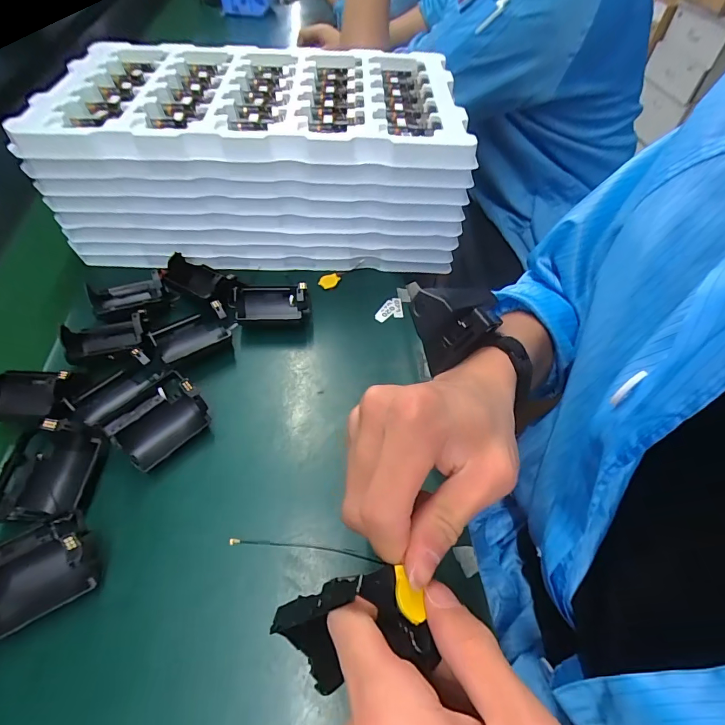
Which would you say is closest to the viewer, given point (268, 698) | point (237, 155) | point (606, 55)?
point (268, 698)

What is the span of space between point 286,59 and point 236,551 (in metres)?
0.551

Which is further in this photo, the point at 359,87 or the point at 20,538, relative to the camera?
the point at 359,87

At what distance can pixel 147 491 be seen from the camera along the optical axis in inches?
12.21

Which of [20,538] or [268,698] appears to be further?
[20,538]

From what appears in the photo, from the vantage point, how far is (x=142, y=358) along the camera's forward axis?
344mm

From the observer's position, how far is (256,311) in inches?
16.78

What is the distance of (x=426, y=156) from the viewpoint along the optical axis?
383mm

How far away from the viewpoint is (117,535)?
288mm

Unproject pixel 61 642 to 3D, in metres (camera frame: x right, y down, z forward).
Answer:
(-0.195, 0.182, 0.257)

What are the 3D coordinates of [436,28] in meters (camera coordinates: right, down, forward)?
(0.094, -0.421, 0.526)

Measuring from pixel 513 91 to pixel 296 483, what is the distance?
22.95 inches

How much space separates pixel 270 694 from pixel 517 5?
68.2 centimetres

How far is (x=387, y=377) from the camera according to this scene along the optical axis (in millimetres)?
396

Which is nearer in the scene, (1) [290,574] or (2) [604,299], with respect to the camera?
(2) [604,299]

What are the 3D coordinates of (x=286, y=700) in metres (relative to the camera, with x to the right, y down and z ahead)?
(-0.047, 0.207, 0.240)

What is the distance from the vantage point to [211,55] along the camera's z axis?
1.680 feet

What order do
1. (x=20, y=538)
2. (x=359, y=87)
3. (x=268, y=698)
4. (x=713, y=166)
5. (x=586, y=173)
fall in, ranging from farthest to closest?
1. (x=586, y=173)
2. (x=359, y=87)
3. (x=20, y=538)
4. (x=268, y=698)
5. (x=713, y=166)

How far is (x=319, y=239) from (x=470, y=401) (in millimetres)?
317

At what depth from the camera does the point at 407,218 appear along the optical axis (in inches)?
17.05

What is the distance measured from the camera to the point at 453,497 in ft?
0.593

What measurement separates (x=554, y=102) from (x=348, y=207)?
0.390 metres

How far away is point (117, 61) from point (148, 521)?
545mm
